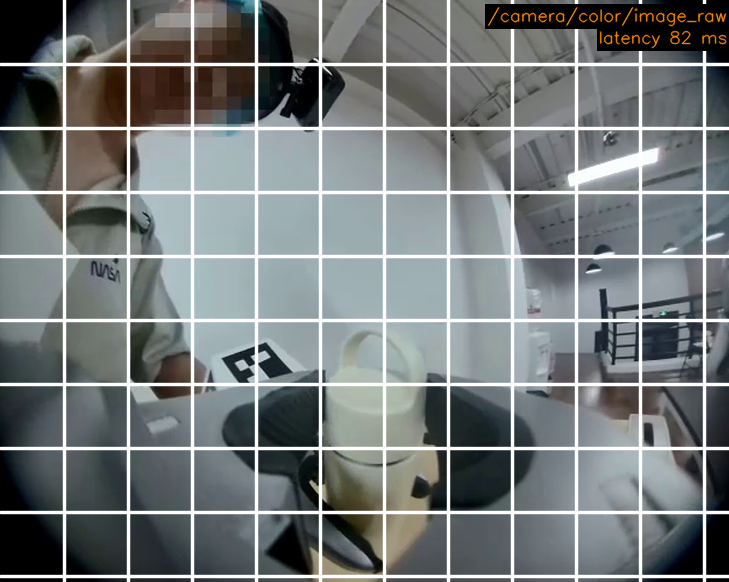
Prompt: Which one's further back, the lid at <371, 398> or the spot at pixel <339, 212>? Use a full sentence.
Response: Comparing the lid at <371, 398> with the spot at pixel <339, 212>, the object at greater depth is the spot at pixel <339, 212>.

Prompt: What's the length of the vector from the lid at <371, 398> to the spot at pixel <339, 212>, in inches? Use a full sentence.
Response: The spot at pixel <339, 212> lies at a distance from the lid at <371, 398> of about 28.4 inches.

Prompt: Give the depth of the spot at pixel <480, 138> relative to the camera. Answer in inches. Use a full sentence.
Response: The range from the camera to the spot at pixel <480, 138> is 46.1 inches.

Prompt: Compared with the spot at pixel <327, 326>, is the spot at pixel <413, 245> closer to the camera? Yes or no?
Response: no

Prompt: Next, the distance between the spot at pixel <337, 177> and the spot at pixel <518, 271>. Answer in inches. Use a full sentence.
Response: The direct distance between the spot at pixel <337, 177> and the spot at pixel <518, 271> works out to 55.2 inches.

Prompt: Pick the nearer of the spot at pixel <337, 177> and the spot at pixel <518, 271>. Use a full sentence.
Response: Between the spot at pixel <518, 271> and the spot at pixel <337, 177>, the nearer to the camera turns out to be the spot at pixel <337, 177>.

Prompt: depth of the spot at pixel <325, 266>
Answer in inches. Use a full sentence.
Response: As far as I can tell, the spot at pixel <325, 266> is 25.3 inches from the camera.

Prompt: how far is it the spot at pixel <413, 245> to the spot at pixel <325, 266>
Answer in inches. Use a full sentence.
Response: The 3D distance between the spot at pixel <413, 245> and the spot at pixel <325, 266> comes to 18.7 inches.

